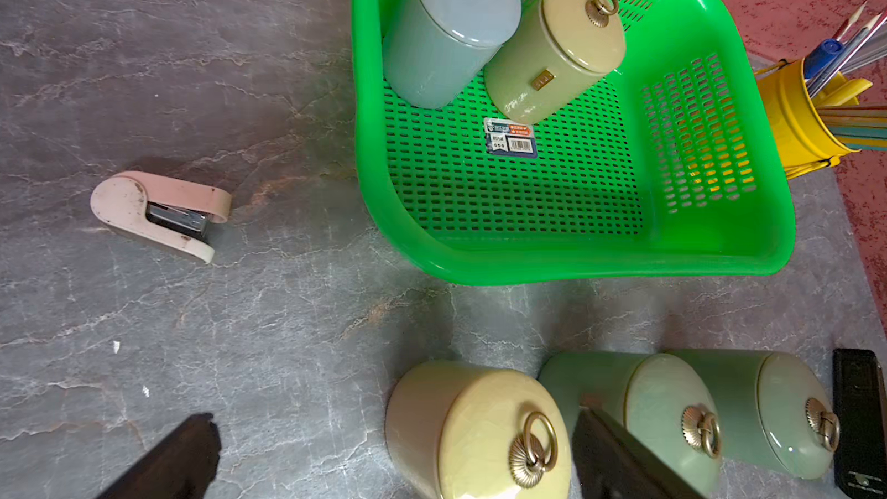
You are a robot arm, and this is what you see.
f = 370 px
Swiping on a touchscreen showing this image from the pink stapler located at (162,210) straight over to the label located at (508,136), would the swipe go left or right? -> Right.
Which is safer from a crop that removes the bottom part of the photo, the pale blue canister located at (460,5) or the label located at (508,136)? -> The pale blue canister.
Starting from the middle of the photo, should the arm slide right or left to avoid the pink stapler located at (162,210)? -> Right.
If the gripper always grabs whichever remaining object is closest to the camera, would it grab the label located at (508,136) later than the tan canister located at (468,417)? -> Yes.
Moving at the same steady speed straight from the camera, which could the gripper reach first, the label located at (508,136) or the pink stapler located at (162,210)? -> The pink stapler.
